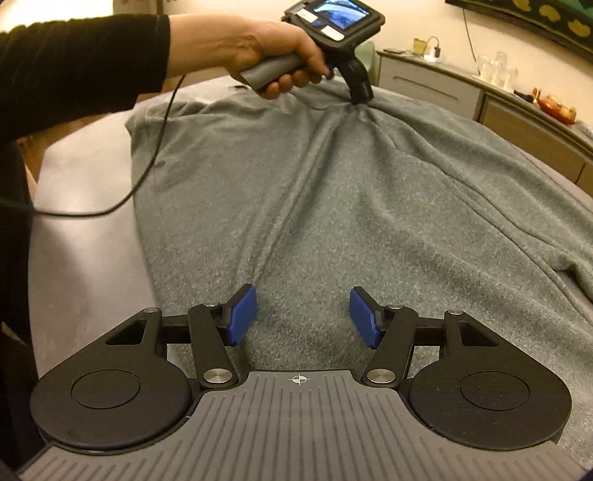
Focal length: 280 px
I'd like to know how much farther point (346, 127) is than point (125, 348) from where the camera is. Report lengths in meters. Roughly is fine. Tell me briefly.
Just about 0.23 m.

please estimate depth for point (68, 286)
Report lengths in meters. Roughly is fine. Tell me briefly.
The depth is 0.16 m.

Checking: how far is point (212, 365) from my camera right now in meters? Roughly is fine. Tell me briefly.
The camera is 0.06 m from point (212, 365).

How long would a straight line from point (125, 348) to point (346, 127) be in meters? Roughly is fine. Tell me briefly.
The distance is about 0.29 m.

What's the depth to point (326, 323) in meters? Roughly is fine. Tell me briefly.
Its depth is about 0.13 m.

